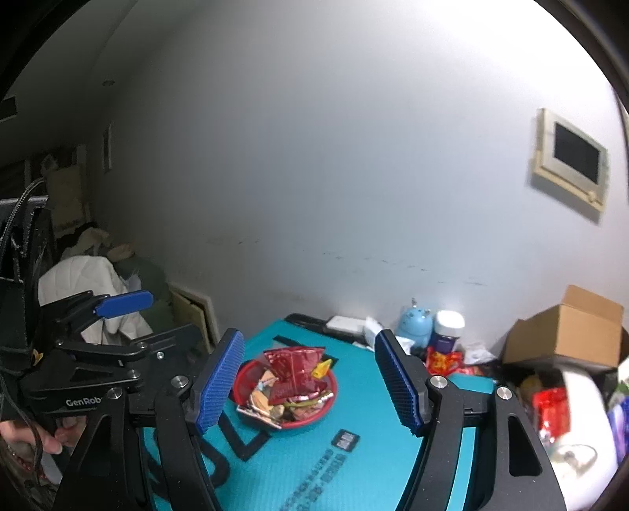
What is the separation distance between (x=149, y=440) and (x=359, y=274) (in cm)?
59.8

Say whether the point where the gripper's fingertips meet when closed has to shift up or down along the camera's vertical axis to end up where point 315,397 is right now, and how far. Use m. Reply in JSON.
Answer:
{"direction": "down", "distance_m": 0.161}

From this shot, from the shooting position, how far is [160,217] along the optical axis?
102.1cm

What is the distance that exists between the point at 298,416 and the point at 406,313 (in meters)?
0.330

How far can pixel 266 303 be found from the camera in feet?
2.632

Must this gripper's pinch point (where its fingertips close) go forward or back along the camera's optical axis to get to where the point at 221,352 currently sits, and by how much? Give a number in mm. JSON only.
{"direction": "back", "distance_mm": 39}

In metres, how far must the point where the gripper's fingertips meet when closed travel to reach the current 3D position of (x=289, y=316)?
0.593

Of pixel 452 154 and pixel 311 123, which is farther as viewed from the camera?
pixel 311 123

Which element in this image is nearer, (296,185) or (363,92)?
(363,92)

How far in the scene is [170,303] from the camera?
1114 millimetres

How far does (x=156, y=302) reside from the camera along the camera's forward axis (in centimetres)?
103.5

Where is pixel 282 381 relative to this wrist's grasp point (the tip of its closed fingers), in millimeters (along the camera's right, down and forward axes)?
(-42, 133, 202)

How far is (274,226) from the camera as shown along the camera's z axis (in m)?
0.685

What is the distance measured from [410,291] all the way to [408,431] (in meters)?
0.326

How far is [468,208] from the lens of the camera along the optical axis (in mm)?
420

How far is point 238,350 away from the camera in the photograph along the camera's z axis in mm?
103

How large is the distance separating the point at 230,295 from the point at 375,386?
651 millimetres

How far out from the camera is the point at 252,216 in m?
0.716

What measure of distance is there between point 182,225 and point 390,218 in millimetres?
836

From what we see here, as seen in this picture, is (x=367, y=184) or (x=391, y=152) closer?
(x=391, y=152)

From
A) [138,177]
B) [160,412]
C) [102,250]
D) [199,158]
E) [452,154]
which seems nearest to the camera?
[160,412]

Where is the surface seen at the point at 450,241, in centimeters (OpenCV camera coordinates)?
(30.8, -5.8, 46.4)

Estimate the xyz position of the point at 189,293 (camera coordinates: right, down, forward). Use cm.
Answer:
(-57.2, 12.0, 104.9)

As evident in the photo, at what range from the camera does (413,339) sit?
19.33 inches

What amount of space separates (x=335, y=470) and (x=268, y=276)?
1.922ft

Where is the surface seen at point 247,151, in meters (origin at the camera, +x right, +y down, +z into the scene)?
(-0.185, -0.350, 0.647)

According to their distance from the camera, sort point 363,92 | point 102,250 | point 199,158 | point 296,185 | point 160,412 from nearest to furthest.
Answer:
point 160,412 < point 363,92 < point 296,185 < point 199,158 < point 102,250
